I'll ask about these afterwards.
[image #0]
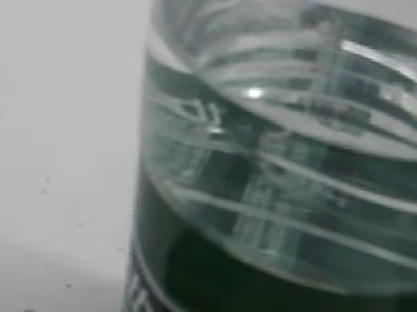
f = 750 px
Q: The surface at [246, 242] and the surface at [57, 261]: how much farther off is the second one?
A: Looks like 10.4 centimeters.
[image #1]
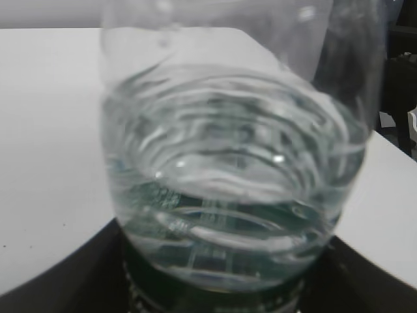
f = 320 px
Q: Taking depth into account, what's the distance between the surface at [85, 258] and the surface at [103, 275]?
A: It's about 0.7 centimeters.
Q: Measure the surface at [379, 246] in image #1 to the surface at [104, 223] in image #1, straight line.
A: ~14.8 centimeters
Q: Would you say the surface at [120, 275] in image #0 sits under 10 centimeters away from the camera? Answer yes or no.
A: no
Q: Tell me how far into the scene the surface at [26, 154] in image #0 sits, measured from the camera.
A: Somewhere near 24.1 centimeters.
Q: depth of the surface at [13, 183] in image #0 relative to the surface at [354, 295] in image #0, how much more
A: Looks like 13.2 centimeters.
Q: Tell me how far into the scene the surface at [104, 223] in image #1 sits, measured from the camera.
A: Roughly 17.1 centimeters.
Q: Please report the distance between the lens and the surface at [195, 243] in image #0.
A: Estimated at 10.2 centimeters.
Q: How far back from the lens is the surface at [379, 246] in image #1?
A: Estimated at 17.4 centimeters.
